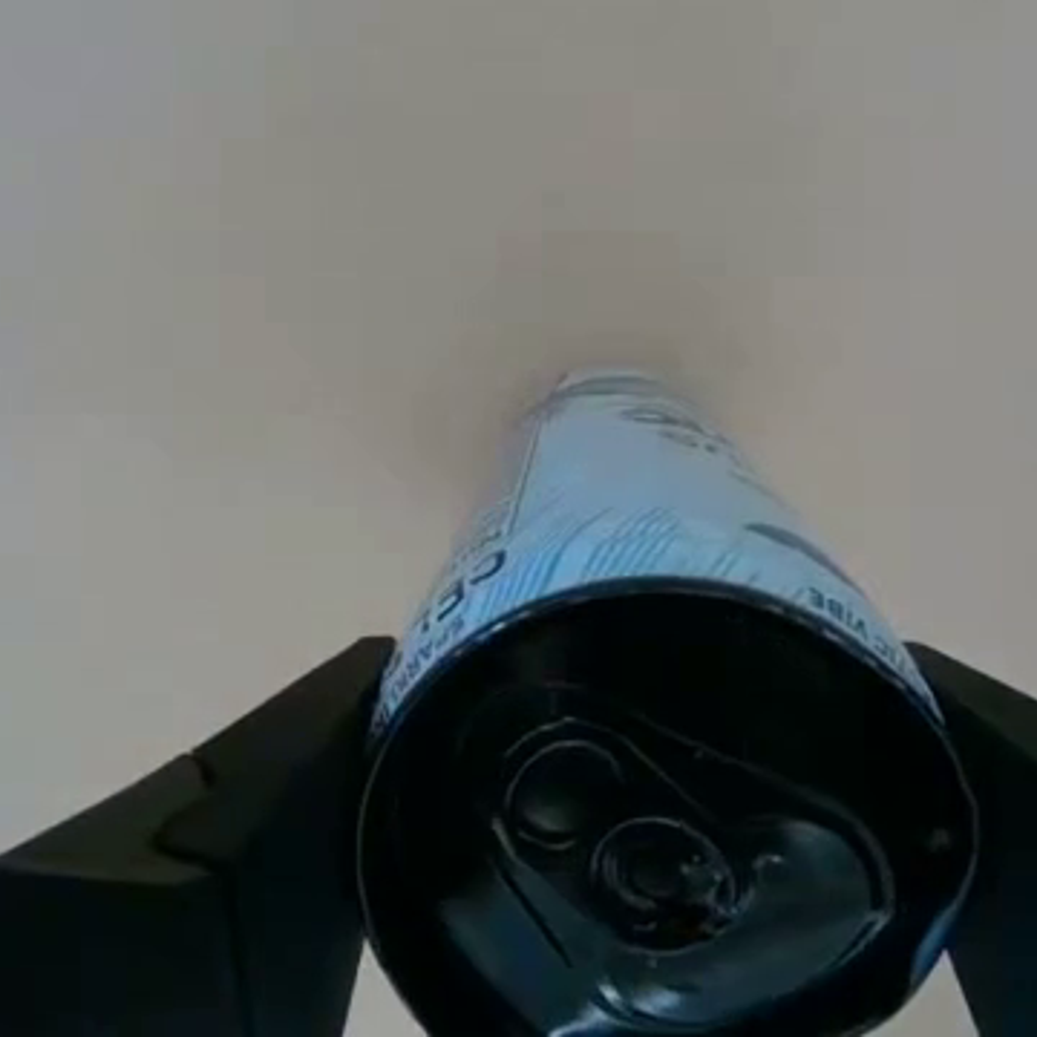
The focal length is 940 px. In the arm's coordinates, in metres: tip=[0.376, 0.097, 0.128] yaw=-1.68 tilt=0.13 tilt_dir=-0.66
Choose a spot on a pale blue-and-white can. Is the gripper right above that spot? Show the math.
Pale blue-and-white can: pixel (661, 692)
Where the gripper would land: (644, 681)
Error right in the image ≈ -0.003 m
Error up in the image ≈ 0.011 m
Image right, in the arm's axes = (cos(yaw), sin(yaw)) = (cos(-1.68), sin(-1.68)) = (-0.109, -0.994)
Image up, in the arm's axes = (-sin(yaw), cos(yaw)) = (0.994, -0.109)
Move = error right × image right + error up × image up = -0.003 × (-0.109, -0.994) + 0.011 × (0.994, -0.109) = (0.011, 0.002) m
Goal = tip + move = (0.376, 0.097) + (0.011, 0.002) = (0.387, 0.099) m
Distance to move = √(0.011² + 0.002²) = 0.011 m
Lined up (within 0.02 m)? 0.011 < 0.02, so yes
